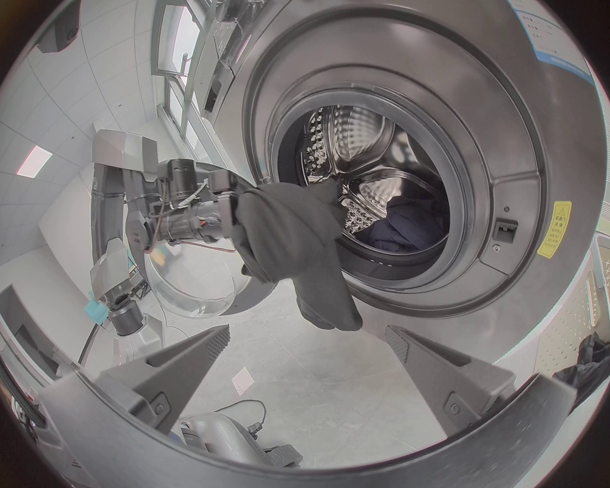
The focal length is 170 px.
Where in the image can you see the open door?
(186,285)

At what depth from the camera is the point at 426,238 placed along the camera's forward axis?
296 mm

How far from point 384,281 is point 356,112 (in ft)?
1.407

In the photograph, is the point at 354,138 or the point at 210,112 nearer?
the point at 210,112

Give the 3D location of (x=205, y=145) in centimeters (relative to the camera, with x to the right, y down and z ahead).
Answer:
(-147.8, -145.6, 203.2)

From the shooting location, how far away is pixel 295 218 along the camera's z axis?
16.8cm

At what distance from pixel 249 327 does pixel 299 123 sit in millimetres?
818

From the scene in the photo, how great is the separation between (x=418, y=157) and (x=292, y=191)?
13.66 inches

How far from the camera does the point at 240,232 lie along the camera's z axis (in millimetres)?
165

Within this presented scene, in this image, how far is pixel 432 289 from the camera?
204 mm

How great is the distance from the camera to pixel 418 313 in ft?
0.838

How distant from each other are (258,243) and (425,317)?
0.977ft

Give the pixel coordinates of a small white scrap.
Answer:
[241, 379]

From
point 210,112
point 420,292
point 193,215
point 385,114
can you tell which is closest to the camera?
point 385,114

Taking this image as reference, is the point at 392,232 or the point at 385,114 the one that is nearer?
the point at 385,114

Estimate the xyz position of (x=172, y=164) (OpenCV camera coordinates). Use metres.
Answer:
(-0.180, -0.107, 0.177)

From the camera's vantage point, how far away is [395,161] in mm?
375

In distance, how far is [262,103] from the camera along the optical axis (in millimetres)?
194

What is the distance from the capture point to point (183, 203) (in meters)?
0.194
